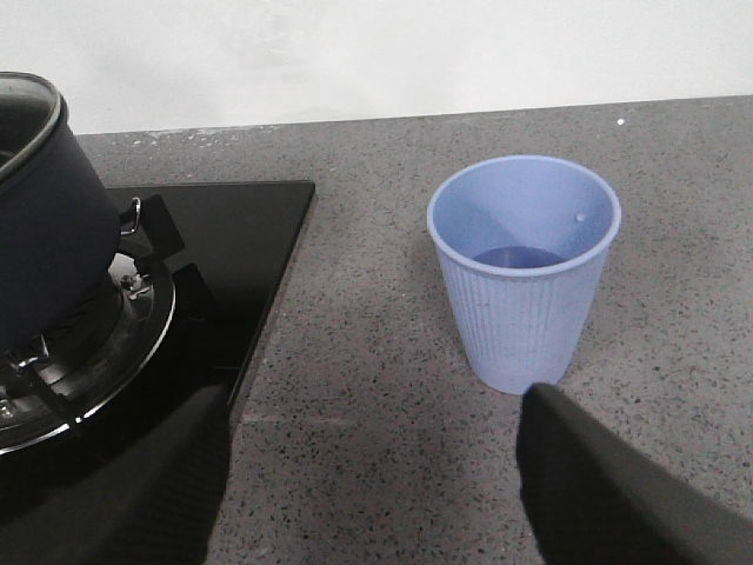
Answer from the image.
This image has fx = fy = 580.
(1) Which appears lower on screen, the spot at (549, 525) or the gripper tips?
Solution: the spot at (549, 525)
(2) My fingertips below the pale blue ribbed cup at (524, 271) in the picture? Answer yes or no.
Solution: yes
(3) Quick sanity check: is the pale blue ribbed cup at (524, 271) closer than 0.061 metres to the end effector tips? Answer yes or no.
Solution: no
